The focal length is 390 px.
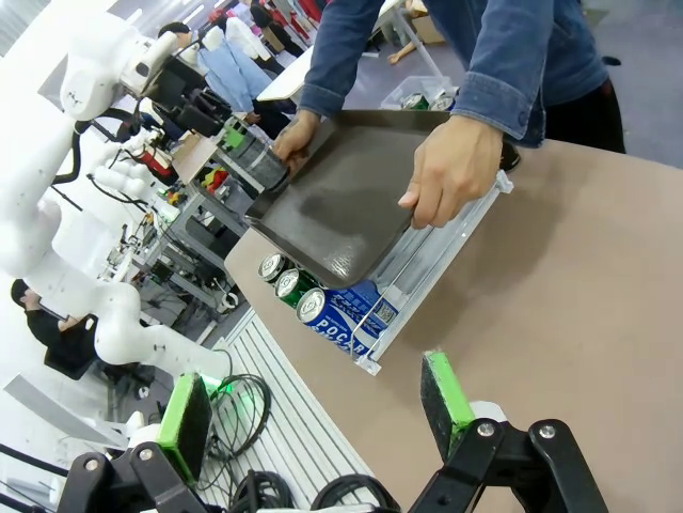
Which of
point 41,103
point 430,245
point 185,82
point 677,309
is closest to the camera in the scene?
point 677,309

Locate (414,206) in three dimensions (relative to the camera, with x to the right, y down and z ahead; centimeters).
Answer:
(8.4, -6.8, 44.6)

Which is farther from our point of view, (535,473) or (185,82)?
(185,82)

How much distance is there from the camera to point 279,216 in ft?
2.29

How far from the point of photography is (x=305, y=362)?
0.67 m

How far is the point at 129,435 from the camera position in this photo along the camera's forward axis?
3.494ft

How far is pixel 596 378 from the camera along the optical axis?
0.36 metres

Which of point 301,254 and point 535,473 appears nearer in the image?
point 535,473

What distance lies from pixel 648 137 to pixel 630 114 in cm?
21.0

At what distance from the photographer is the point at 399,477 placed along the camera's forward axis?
44.4cm

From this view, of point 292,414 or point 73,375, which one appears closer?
point 292,414

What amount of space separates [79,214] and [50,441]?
69.65 inches

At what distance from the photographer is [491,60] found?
38.6 centimetres

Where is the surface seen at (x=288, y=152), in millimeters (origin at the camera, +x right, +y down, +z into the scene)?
(-101, -213, 710)

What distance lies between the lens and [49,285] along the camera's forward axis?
747 mm

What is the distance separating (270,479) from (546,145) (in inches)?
33.25

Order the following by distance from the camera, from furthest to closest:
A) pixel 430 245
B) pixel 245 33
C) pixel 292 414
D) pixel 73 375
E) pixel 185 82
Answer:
pixel 245 33 > pixel 73 375 > pixel 292 414 > pixel 430 245 > pixel 185 82

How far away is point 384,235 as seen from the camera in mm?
495

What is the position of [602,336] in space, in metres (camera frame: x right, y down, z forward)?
(0.304, 0.082, 0.379)

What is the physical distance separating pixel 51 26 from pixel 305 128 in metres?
4.29

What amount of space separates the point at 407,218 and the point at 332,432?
19.34 inches

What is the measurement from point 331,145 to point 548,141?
40.3cm

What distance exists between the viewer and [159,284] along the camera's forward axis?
10.228 ft
